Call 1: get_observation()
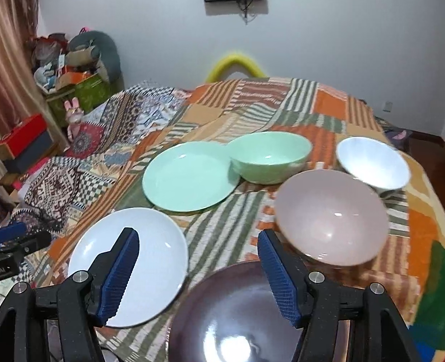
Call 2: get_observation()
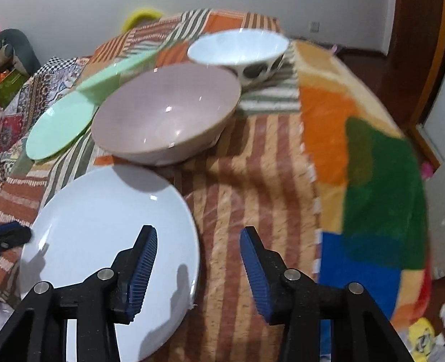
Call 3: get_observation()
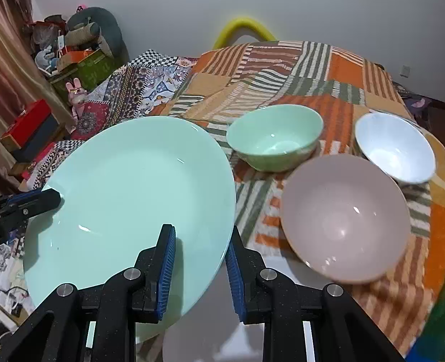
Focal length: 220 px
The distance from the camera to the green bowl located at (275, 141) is 13.9 in.
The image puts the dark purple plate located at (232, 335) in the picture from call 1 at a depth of 7.7 in.
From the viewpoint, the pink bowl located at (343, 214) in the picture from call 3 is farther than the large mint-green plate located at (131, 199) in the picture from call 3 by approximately 3.7 in.
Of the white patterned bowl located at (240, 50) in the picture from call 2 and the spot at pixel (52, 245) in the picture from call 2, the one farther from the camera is the white patterned bowl located at (240, 50) in the picture from call 2.
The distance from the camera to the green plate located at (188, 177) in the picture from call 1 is 16.3 in.
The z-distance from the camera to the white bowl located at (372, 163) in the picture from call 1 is 13.9 in.
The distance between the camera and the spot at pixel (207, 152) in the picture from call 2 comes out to 8.3 in.
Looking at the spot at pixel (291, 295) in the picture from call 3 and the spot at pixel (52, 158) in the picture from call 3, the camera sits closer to the spot at pixel (291, 295) in the picture from call 3.
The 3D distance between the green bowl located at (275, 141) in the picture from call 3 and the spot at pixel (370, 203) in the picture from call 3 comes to 7.2 in.
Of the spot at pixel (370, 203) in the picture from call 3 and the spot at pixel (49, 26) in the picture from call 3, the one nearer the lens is the spot at pixel (370, 203) in the picture from call 3.
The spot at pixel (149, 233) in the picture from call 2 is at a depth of 4.1 in.
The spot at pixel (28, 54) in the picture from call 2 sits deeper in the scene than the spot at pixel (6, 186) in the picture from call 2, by 26.1 in.
